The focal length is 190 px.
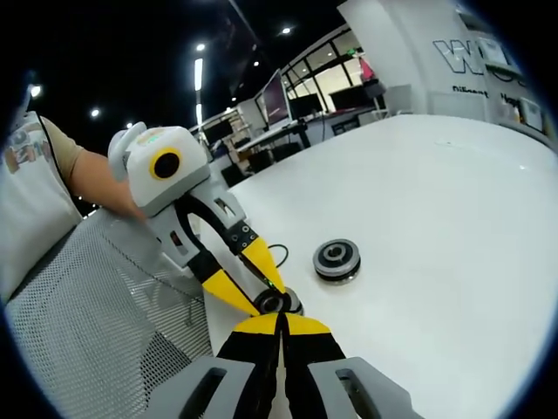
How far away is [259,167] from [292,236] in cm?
305.7

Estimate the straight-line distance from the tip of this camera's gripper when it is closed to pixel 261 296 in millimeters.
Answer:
29

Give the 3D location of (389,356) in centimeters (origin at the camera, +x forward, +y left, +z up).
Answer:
(8.1, -7.1, -8.9)

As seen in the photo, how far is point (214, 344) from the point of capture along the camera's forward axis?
5.45 inches

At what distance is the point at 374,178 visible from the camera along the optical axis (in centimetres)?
27.2

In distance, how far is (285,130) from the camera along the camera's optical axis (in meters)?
0.65

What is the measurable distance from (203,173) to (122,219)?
21.1 cm

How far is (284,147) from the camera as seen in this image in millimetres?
2262

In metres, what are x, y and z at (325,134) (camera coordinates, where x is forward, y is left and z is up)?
(1.768, -0.471, 0.920)

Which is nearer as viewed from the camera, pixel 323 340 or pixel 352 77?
pixel 323 340

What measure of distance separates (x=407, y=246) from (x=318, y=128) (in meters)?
1.92

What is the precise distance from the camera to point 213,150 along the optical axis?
132.32 inches

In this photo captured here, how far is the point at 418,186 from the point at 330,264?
188 millimetres

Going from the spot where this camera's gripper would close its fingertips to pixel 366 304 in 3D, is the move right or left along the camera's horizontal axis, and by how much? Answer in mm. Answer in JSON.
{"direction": "right", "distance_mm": 62}

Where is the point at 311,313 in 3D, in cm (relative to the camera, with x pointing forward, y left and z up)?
(13.6, -2.5, -7.6)

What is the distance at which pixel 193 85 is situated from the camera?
98.90 inches

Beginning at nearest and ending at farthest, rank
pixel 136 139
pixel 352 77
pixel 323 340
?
pixel 323 340, pixel 136 139, pixel 352 77

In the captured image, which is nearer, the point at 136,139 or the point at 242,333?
the point at 242,333

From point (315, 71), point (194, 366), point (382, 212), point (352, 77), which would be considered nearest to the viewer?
point (194, 366)

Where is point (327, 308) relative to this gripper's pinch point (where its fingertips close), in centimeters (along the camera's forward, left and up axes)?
(0.9, -3.3, -0.9)

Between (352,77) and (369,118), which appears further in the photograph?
(352,77)

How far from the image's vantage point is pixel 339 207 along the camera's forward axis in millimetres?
246

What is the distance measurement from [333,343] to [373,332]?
5.9cm

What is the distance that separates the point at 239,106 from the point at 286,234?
5134 mm

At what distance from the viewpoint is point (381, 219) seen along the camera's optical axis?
7.52 inches

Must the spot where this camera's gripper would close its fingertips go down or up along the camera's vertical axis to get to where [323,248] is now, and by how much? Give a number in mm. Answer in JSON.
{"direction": "up", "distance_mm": 37}

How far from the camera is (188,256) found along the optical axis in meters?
0.13
